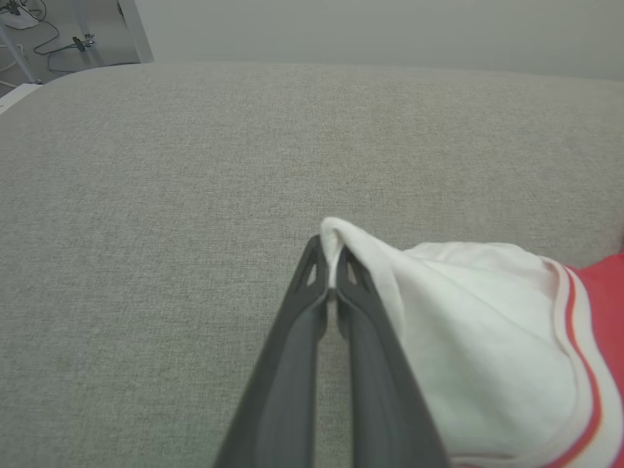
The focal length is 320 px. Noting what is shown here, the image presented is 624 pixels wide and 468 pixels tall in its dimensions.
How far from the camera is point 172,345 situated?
15.6 centimetres

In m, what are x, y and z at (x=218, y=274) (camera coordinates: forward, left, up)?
(0.178, 0.052, -0.022)

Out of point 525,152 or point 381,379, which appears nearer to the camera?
point 381,379

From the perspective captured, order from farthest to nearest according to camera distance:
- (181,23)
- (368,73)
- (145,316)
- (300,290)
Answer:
(181,23), (368,73), (145,316), (300,290)

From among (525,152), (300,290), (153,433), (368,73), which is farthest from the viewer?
(368,73)

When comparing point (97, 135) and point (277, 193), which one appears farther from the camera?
point (97, 135)

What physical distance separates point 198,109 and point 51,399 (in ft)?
0.76

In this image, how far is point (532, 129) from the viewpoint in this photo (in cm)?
26.7

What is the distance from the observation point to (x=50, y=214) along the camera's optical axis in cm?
20.5

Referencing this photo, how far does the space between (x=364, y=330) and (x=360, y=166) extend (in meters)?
0.18

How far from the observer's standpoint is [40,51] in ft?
3.92

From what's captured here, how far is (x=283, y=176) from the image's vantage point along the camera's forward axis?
0.22 metres

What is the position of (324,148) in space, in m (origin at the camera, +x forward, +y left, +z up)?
(0.243, -0.010, 0.066)

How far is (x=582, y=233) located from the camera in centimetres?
19.7

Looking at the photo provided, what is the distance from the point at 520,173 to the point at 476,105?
10.0 cm

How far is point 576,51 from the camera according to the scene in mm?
515

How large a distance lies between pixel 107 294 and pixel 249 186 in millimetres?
105

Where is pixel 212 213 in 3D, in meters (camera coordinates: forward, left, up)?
(0.203, 0.064, 0.013)

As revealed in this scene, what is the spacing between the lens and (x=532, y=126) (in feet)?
0.89

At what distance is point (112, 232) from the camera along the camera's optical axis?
0.640 feet

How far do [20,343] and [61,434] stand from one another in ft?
0.17

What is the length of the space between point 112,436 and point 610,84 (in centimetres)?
57.6
